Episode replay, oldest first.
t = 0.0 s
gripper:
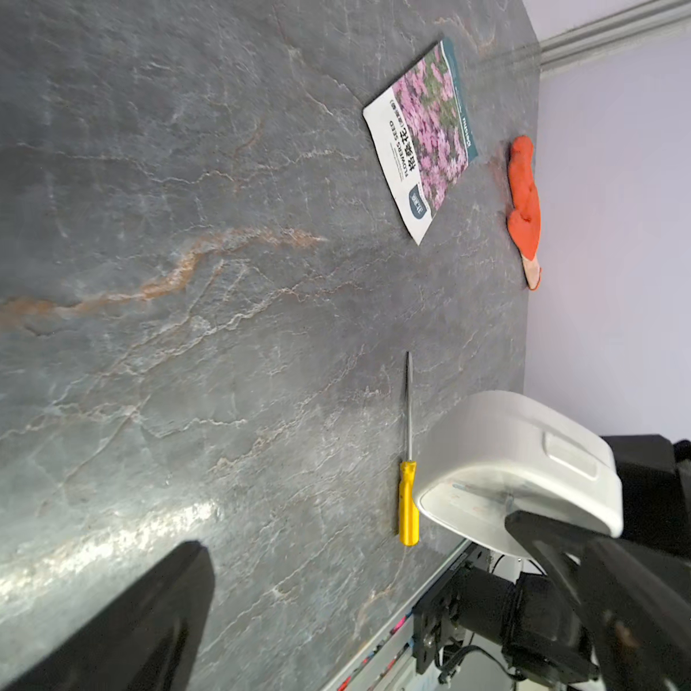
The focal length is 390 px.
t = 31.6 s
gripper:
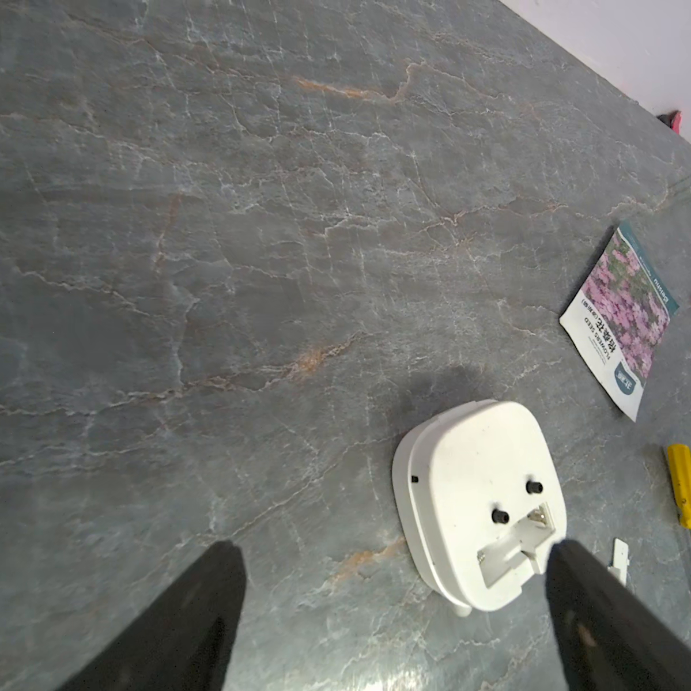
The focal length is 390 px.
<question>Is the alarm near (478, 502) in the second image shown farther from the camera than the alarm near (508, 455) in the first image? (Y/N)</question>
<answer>Y</answer>
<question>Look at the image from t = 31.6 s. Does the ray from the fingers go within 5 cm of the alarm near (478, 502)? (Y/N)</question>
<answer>N</answer>
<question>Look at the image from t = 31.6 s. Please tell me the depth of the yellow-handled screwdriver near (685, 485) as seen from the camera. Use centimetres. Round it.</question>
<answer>Approximately 35 cm</answer>
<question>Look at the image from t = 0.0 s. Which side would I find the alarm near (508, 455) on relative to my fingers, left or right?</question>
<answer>Right</answer>
